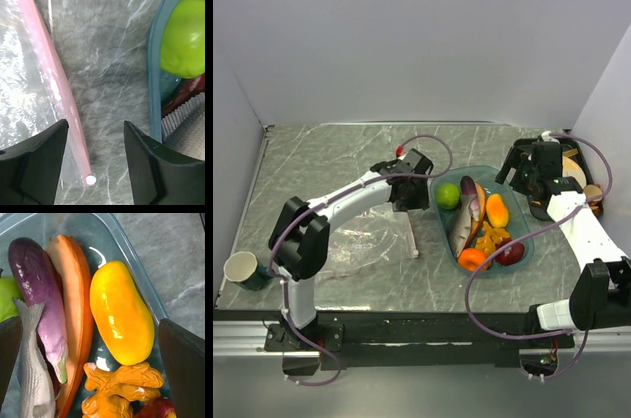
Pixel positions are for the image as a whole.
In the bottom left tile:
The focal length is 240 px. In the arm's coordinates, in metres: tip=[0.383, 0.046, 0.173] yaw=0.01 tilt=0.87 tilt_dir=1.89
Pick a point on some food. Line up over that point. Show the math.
Food: at (119, 310)
Going straight down, the gripper lands at: (128, 305)
Error right in the image ~ -0.010 m
Error up in the image ~ -0.005 m
Image right, in the arm's axes = (cos(yaw), sin(yaw)) = (cos(0.01), sin(0.01)) = (1.000, 0.010)
Image up, in the arm's axes = (-sin(yaw), cos(yaw)) = (-0.010, 1.000)
Move = error right * image right + error up * image up = -0.010 * (1.000, 0.010) + (-0.005) * (-0.010, 1.000) = (-0.010, -0.005) m
Goal = tip + move = (0.383, 0.046) + (-0.010, -0.005) = (0.373, 0.041) m
Distance to move = sqrt((-0.010)**2 + (-0.005)**2) = 0.011 m
Lined up already (within 0.02 m)? 0.011 < 0.02, so yes
